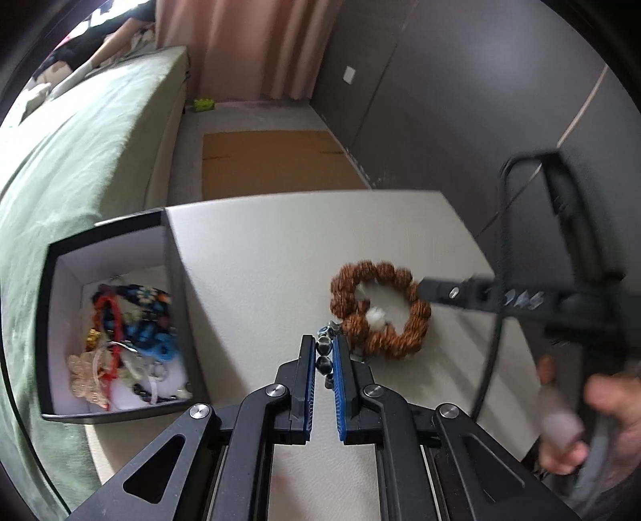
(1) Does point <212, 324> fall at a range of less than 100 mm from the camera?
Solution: no
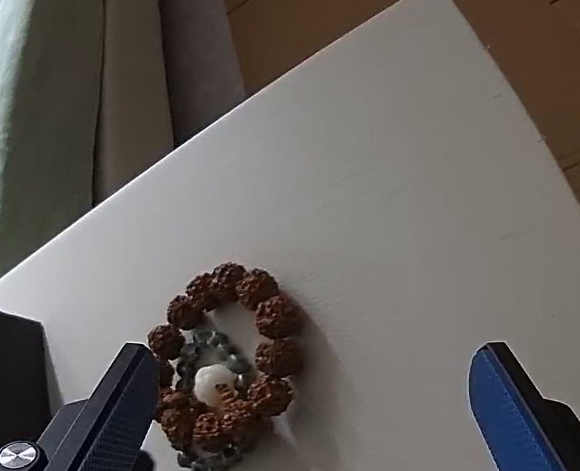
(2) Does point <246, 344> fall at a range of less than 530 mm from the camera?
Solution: yes
